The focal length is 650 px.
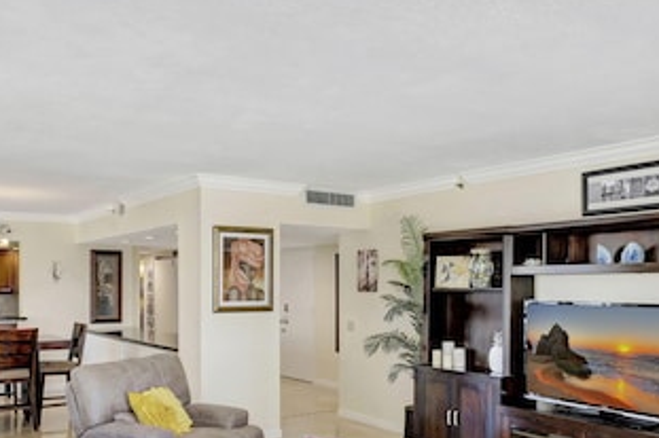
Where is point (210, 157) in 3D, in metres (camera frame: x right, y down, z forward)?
(-0.95, -0.47, 5.13)

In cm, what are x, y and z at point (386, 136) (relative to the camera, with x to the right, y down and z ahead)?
(36, -54, 454)

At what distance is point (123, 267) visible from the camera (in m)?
9.86

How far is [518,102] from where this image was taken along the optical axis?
381cm

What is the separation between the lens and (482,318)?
591 cm

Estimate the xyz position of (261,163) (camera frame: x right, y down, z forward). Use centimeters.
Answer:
(-58, -44, 541)

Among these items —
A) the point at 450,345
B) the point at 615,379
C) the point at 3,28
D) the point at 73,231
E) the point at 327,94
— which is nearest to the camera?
the point at 3,28

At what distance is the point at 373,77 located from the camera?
3270 millimetres

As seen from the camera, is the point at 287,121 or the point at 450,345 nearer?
the point at 287,121

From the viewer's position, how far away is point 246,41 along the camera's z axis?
2747 mm

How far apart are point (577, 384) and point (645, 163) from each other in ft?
5.29

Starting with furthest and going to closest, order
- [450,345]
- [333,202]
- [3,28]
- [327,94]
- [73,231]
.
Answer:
[73,231] > [333,202] > [450,345] > [327,94] > [3,28]

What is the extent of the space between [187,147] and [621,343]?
131 inches

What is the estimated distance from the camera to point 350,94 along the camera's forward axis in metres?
3.54

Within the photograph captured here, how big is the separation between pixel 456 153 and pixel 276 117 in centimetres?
177

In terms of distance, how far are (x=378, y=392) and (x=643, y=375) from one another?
2967 mm

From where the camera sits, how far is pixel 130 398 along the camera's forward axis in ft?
14.1

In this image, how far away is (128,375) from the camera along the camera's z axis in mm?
4460

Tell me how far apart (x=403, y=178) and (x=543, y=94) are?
2.67 m

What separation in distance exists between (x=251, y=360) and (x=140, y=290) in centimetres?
605

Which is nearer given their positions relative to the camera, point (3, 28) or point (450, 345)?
point (3, 28)

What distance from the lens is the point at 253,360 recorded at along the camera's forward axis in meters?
6.20

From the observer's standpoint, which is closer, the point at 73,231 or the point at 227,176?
the point at 227,176
